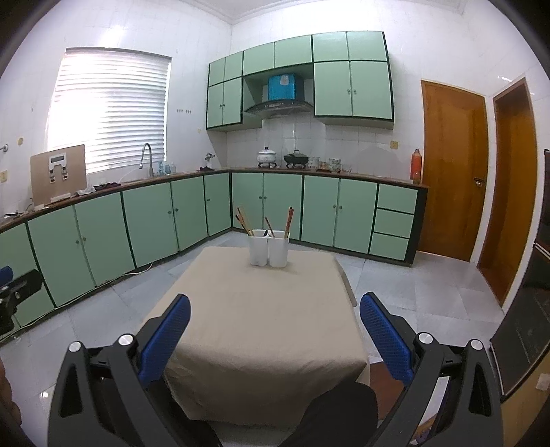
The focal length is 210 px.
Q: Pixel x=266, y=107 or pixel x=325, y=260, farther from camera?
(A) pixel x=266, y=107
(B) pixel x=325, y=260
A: (A)
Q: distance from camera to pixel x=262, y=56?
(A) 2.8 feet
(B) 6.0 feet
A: (B)
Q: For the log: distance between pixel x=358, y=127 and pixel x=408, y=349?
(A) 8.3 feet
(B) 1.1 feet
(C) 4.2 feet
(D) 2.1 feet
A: (A)
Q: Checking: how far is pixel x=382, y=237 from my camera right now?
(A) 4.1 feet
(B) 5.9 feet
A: (B)
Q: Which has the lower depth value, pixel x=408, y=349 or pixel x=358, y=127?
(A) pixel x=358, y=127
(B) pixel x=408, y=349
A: (B)
